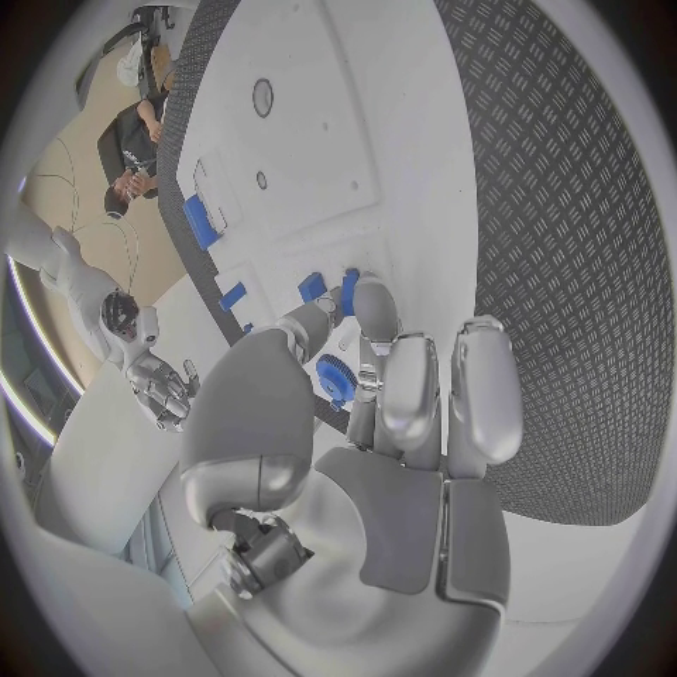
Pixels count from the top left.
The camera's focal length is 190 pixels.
| distance pixel x=186, y=292 to the blue gear near x=337, y=378 | 1687 mm. |
| closer to viewer the blue gear near x=337, y=378 vs pixel x=278, y=275 | Pixel x=278, y=275. |
| range to pixel x=271, y=227 | 143 mm. |
| depth offset pixel x=186, y=292 relative to pixel x=474, y=161 | 1202 mm. |
| pixel x=196, y=303 camera distance | 1340 mm. |
